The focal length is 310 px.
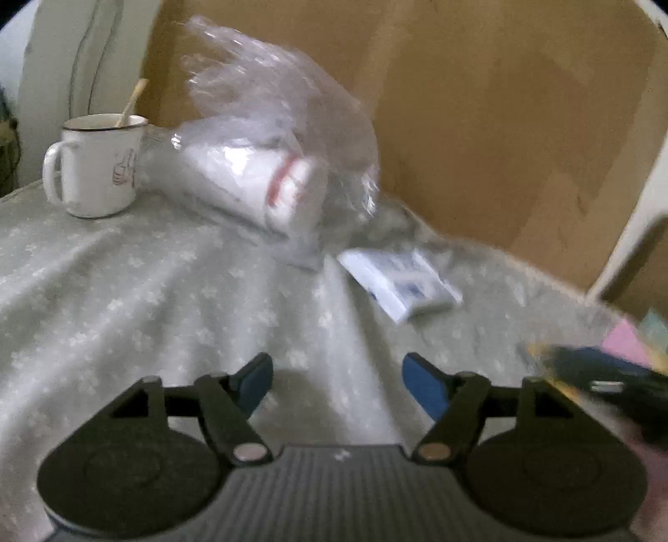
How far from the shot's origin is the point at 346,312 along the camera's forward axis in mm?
191

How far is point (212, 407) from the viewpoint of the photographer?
0.075 m

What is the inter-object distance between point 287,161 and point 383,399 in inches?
7.49

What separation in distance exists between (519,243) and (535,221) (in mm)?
38

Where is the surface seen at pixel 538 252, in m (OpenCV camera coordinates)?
(0.265, -0.045, 0.360)

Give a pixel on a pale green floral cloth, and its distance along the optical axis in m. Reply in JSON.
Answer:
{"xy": [146, 292], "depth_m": 0.153}

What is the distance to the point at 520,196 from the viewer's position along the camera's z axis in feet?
1.064

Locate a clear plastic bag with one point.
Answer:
(272, 138)

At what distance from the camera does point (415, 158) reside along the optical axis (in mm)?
323

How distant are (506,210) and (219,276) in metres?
0.329

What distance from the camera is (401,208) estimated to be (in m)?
0.340

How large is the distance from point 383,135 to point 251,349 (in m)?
0.273

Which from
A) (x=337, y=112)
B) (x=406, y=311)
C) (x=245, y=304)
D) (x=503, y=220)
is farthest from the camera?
(x=503, y=220)

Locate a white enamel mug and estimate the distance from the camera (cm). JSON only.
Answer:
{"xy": [98, 165], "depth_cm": 17.2}

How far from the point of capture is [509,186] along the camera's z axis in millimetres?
320

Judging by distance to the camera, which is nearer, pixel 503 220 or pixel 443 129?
pixel 443 129

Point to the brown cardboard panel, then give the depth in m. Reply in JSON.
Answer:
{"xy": [480, 104], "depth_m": 0.274}

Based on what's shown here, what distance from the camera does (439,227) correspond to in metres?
0.365

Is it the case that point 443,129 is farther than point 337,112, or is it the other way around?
point 443,129

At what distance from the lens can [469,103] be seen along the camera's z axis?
27.5cm

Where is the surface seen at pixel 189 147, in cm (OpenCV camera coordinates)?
(-13.4, -12.2, 23.0)
